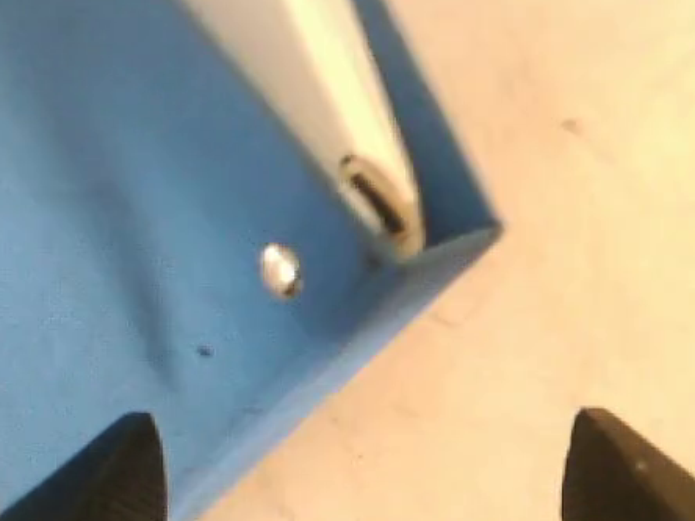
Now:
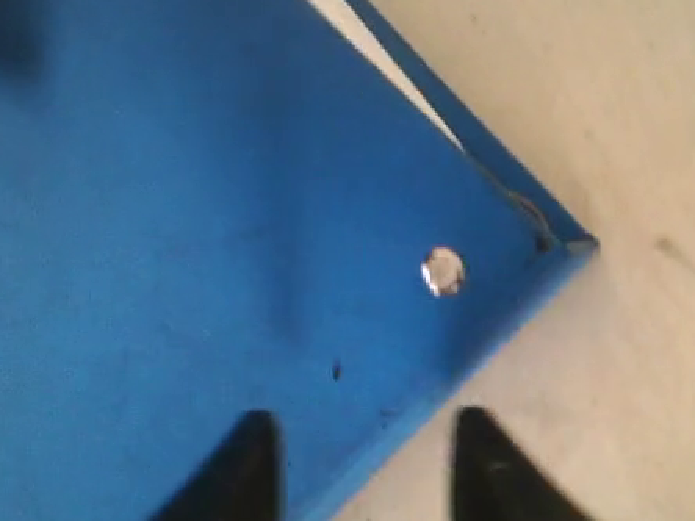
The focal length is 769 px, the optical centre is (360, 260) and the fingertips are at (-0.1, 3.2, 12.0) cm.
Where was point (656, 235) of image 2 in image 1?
[565, 117]
